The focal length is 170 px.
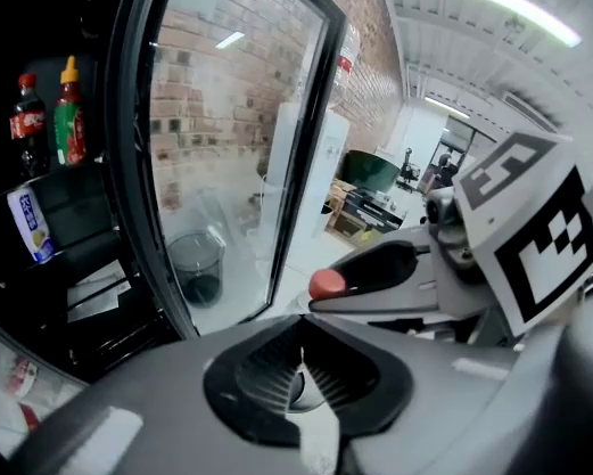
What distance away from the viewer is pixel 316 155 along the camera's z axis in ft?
2.34

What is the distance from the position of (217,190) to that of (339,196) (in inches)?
44.87

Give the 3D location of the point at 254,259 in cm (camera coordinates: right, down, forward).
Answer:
(-12.7, 6.6, 51.1)

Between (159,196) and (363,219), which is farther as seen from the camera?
(363,219)

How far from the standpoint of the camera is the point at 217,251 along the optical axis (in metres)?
0.37

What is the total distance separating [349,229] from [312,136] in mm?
1062

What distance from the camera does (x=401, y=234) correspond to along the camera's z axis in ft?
0.47

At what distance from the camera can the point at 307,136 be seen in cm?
35.9

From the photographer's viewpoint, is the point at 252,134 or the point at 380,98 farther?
the point at 380,98

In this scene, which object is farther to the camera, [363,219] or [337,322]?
[363,219]

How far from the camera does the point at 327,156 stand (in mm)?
795

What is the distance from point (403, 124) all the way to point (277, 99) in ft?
17.06

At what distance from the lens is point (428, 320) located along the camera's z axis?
8.0cm

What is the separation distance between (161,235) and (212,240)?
0.12 meters

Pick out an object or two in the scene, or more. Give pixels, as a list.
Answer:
- small blue-and-white carton [31, 226]
- orange cap [69, 74]
- cola bottle [26, 127]

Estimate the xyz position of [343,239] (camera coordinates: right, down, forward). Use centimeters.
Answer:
(38.4, 2.0, 138.9)

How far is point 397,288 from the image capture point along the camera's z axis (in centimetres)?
9.8

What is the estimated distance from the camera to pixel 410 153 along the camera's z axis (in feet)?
12.29
